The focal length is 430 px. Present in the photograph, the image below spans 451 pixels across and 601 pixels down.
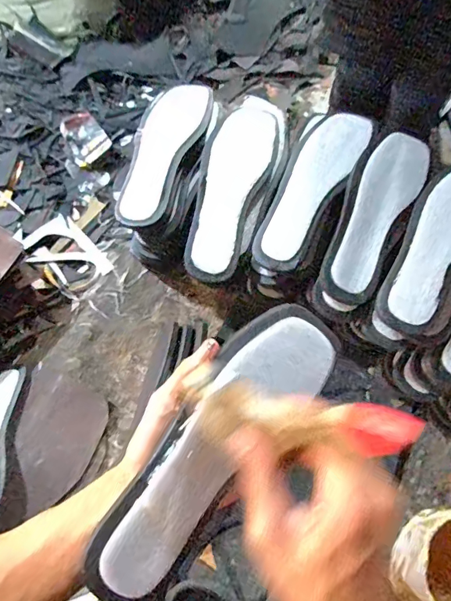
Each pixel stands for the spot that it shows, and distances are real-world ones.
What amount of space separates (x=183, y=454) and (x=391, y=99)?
610mm

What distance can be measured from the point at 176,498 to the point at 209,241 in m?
0.310

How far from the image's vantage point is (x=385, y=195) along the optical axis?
50.7 cm

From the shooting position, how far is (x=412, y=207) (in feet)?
1.669

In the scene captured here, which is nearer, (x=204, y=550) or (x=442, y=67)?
(x=204, y=550)

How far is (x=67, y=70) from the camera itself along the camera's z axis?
860 millimetres

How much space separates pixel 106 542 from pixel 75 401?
0.348m

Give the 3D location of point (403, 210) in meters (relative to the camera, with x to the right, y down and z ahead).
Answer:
(0.211, -0.107, 0.507)

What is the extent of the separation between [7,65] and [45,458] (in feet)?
2.561

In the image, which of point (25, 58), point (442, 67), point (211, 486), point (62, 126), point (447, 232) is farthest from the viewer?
point (25, 58)

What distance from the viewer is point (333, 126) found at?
550mm

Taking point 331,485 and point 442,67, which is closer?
point 331,485

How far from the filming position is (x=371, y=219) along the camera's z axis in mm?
498

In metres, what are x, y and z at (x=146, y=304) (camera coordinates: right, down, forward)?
(-0.123, 0.006, 0.666)

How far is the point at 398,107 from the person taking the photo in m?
0.652

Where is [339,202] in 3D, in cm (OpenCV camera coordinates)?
(14.1, -12.1, 52.7)

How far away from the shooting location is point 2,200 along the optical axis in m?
0.772

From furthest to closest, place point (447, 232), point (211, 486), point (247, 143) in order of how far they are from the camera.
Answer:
point (247, 143)
point (447, 232)
point (211, 486)

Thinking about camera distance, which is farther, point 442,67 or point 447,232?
point 442,67

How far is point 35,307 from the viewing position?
25.97 inches

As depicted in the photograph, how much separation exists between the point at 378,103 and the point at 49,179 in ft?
1.892

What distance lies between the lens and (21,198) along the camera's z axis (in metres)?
0.771

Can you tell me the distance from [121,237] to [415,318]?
486 mm
